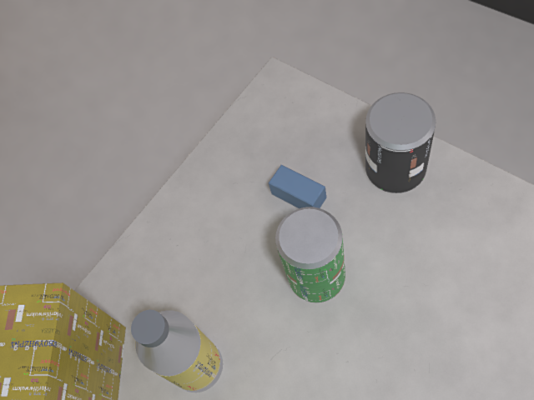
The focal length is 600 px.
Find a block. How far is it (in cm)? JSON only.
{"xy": [297, 188], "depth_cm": 70.8}
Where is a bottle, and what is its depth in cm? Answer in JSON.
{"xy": [176, 350], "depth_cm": 53.5}
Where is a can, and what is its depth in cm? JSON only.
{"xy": [312, 253], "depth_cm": 57.5}
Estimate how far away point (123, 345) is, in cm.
68.4
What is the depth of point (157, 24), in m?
2.020
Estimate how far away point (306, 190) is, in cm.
70.5
